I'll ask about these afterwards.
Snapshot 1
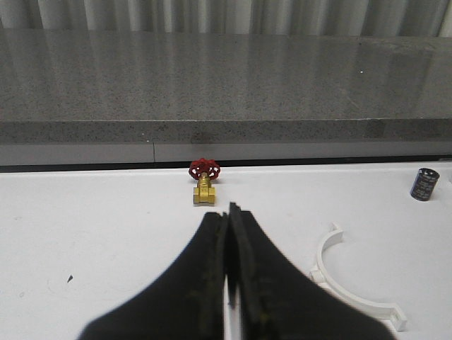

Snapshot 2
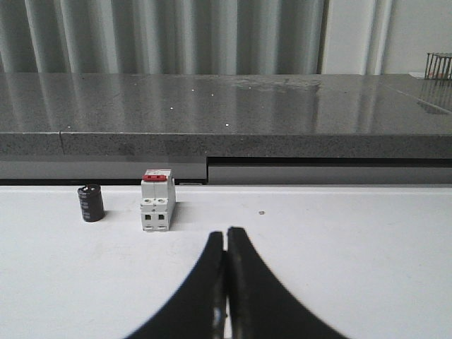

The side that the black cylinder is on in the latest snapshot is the left.
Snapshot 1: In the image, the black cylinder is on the right.
